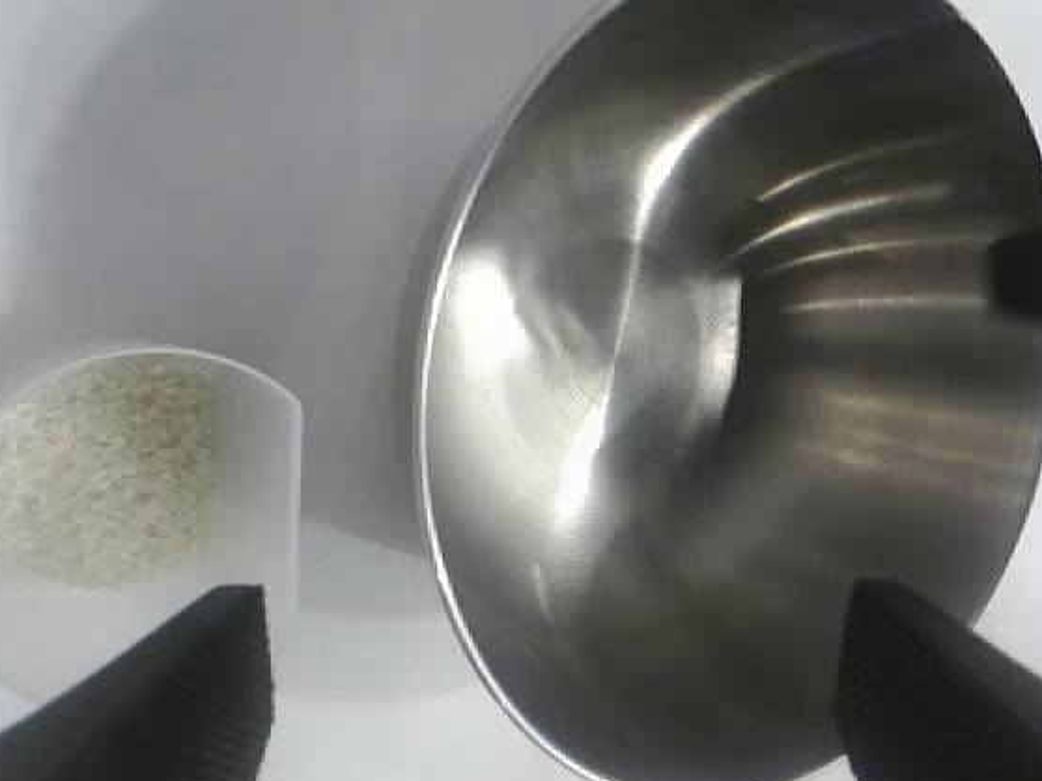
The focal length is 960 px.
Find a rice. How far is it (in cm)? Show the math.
Pixel: (88, 475)
Endpoints: (90, 363), (90, 585)
Span in pixels = 585 - 363 = 222 px
Real span ~ 5.9 cm
Depth = focal length * real span / span in pixels = 960 * 5.9 / 222 = 25.5 cm
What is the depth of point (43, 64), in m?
0.238
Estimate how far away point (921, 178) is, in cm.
27.6
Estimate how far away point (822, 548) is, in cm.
30.9
